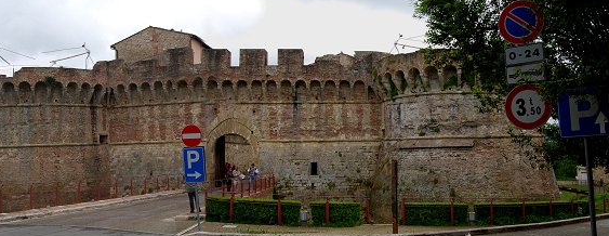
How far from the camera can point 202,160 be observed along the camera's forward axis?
12.9 m

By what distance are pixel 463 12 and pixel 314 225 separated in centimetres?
748

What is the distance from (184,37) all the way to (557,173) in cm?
2687

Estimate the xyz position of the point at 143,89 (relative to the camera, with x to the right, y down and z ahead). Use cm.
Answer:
(-813, -144, 3002)

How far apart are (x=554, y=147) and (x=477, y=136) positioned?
39.9 ft

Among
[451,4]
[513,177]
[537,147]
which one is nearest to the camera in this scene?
[451,4]

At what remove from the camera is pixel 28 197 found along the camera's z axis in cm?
2808

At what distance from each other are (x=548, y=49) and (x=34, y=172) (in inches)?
991

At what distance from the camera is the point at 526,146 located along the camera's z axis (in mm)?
25013

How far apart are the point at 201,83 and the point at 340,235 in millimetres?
17031

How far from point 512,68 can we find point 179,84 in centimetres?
2306

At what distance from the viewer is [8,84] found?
28.7 m

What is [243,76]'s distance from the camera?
93.5 ft

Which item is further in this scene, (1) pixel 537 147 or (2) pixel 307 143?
(2) pixel 307 143

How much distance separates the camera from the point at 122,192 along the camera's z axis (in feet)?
99.8

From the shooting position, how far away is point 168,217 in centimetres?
1766

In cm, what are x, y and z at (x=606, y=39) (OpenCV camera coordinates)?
(428, -112, 870)

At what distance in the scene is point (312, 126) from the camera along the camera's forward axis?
93.7 feet

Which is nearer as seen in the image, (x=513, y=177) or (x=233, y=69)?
(x=513, y=177)

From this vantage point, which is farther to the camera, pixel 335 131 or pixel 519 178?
pixel 335 131

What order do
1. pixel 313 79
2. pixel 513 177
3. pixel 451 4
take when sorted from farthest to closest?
1. pixel 313 79
2. pixel 513 177
3. pixel 451 4

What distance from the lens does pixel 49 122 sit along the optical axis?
1139 inches

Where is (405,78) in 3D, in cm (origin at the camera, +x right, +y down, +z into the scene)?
(429, -169, 2586)
